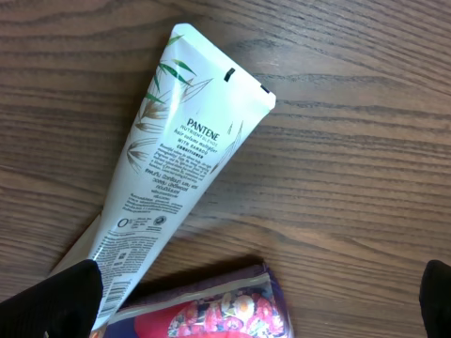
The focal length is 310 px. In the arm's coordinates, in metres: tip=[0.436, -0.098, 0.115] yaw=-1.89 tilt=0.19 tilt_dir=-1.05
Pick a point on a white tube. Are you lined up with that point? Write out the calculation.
White tube: at (207, 103)
Spot straight below the gripper: (231, 164)
Error right in the picture ≈ -0.014 m
Error up in the picture ≈ 0.045 m
Picture right, in the arm's axes = (cos(yaw), sin(yaw)) = (cos(-1.89), sin(-1.89)) = (-0.314, -0.949)
Picture up, in the arm's axes = (-sin(yaw), cos(yaw)) = (0.949, -0.314)
Move = error right · picture right + error up · picture up = -0.014 · (-0.314, -0.949) + 0.045 · (0.949, -0.314) = (0.047, -0.001) m
Goal = tip + move = (0.436, -0.098) + (0.047, -0.001) = (0.483, -0.099) m
Distance to move = √(0.047² + (-0.001)²) = 0.047 m
Lined up (within 0.02 m)? 0.047 ≥ 0.02, so no
